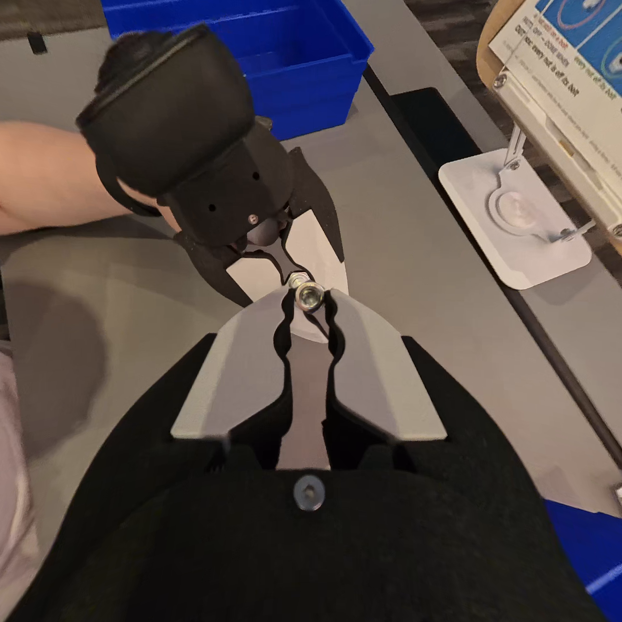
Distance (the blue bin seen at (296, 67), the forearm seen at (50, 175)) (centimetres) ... 27.5
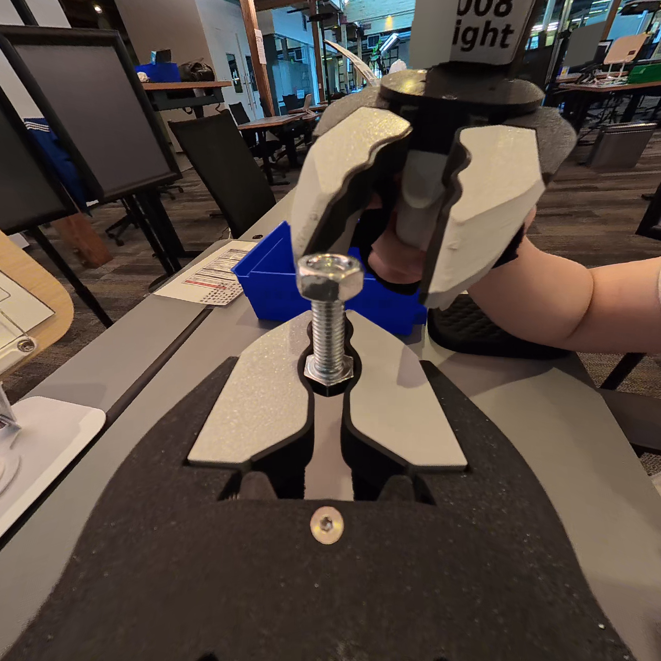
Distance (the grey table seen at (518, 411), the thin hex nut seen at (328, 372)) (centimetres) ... 32.3
